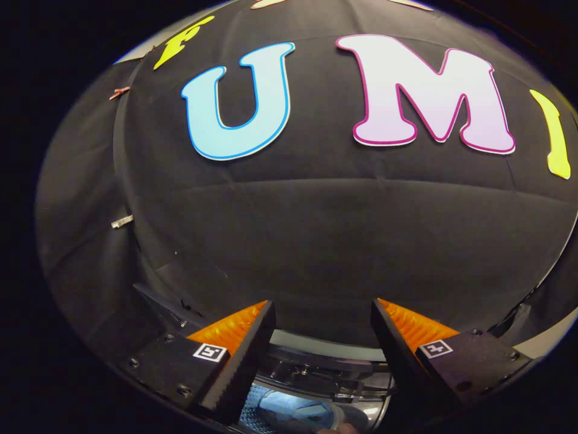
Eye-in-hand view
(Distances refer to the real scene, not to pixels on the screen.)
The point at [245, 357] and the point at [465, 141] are 43.6 cm apart.
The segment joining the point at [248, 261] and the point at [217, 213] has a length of 17.9 cm.
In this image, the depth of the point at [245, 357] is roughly 7.1 cm.
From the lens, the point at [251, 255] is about 53.3 cm away.
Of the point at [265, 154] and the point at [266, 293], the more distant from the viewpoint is the point at [266, 293].
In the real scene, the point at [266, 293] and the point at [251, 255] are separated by 17.4 cm, point to point.
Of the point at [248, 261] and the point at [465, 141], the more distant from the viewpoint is the point at [248, 261].
